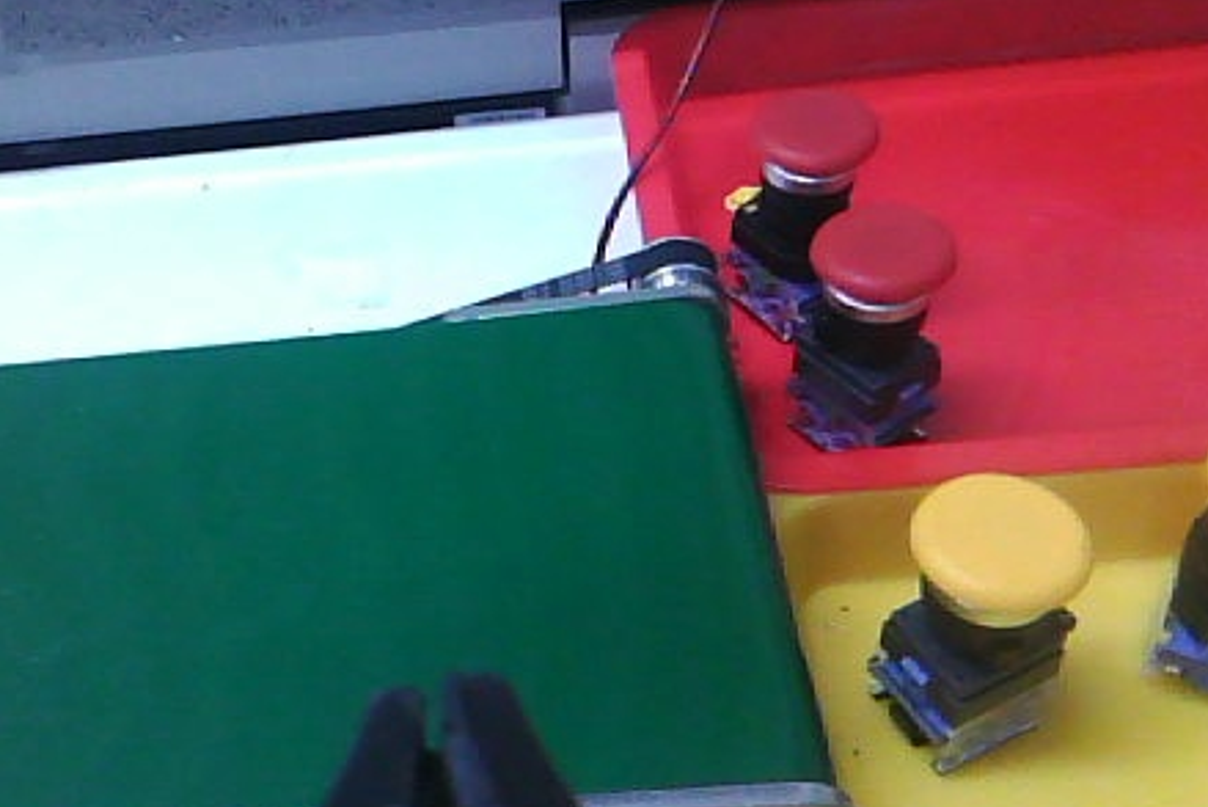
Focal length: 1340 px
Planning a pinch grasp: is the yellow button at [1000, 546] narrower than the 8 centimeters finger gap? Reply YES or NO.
YES
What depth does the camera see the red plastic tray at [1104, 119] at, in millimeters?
508 millimeters
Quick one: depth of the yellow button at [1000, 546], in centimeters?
29.7 centimeters
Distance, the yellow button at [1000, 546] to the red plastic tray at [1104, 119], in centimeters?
28.3 centimeters
